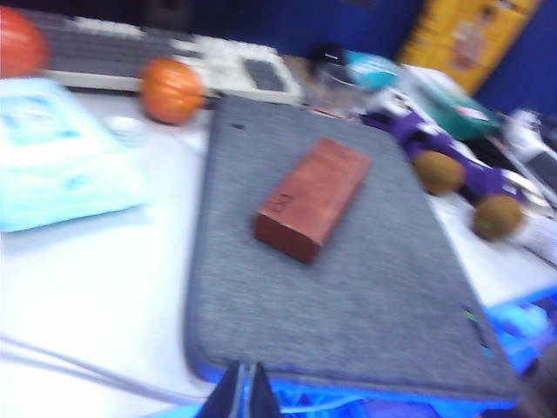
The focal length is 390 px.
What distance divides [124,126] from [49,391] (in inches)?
11.86

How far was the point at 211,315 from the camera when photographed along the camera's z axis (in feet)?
0.92

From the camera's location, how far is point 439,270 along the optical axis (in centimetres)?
39.7

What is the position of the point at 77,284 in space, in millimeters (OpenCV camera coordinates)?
(-156, 56, 298)

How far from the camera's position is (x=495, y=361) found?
1.063 ft

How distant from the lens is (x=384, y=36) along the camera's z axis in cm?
87.0

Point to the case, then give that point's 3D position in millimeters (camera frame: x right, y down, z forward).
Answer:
[314,197], at (28, -12, 378)

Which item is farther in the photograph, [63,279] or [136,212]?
[136,212]

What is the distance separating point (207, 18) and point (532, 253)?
62.0 centimetres

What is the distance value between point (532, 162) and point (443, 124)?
15.4cm

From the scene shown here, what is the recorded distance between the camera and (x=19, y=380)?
0.774 feet

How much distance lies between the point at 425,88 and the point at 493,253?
284 mm

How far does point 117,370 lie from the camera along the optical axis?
0.26m

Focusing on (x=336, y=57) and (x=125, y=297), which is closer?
(x=125, y=297)

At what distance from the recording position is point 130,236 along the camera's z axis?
0.35 m

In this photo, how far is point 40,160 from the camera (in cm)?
32.7

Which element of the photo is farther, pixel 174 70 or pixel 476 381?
pixel 174 70

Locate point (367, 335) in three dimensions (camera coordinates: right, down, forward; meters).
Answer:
(0.064, 0.098, 0.310)
